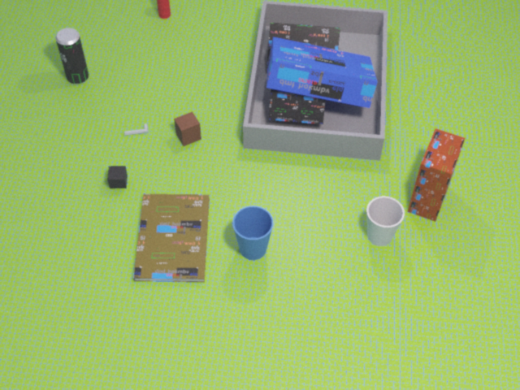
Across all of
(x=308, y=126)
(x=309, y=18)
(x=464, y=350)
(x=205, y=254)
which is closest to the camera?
(x=464, y=350)

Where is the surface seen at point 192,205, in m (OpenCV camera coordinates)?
(-0.140, 0.023, 1.631)

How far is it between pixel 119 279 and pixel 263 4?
771 mm

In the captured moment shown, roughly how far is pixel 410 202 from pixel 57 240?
722 millimetres

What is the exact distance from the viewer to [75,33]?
1.751 metres

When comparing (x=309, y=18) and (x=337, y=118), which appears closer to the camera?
(x=337, y=118)

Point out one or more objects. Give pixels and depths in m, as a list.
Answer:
- box [321, 72]: 1.651 m

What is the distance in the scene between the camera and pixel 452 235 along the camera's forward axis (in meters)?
1.608

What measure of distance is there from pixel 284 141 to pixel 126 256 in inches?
16.48

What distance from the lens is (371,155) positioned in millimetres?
1708

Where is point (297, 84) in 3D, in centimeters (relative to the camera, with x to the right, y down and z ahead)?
(8.0, -23.4, 166.4)

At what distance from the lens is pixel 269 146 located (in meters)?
1.721

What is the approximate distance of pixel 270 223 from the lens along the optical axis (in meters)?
1.527

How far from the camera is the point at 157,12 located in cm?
198.9

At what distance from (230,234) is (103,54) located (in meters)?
0.602

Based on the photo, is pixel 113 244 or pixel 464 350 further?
pixel 113 244

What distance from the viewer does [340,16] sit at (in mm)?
1908

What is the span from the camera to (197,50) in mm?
1911
